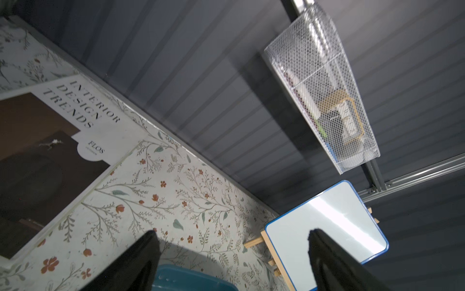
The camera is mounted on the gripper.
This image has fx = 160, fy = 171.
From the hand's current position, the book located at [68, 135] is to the left.
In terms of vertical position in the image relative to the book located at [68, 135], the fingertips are further down.
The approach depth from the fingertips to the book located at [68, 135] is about 182mm.
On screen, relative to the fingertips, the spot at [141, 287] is lower.
